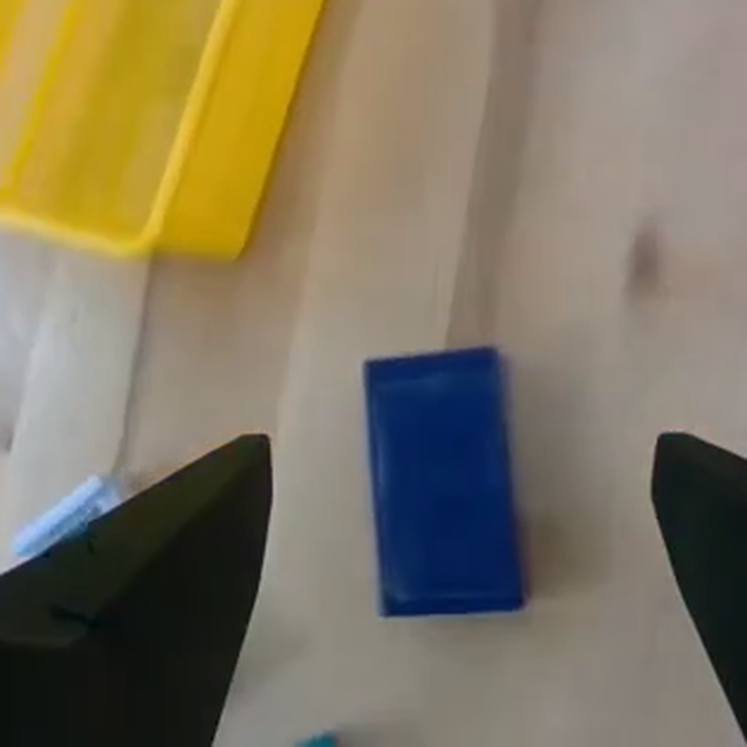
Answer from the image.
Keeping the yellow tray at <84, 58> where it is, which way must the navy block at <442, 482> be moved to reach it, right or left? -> Left
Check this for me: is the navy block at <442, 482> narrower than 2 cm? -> No
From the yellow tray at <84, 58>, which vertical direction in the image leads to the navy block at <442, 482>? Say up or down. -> Down
